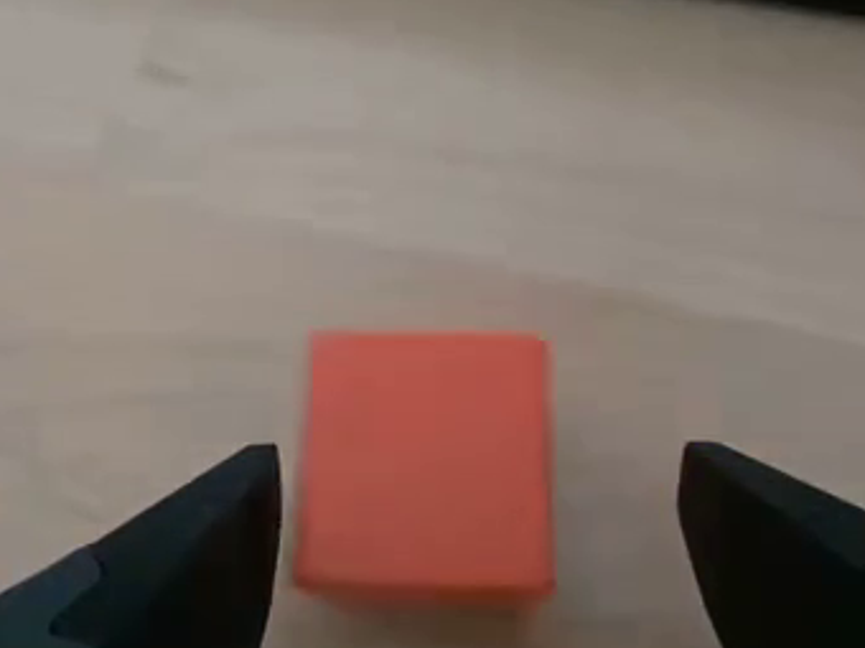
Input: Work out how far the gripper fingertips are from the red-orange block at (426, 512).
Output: 1.6 centimeters
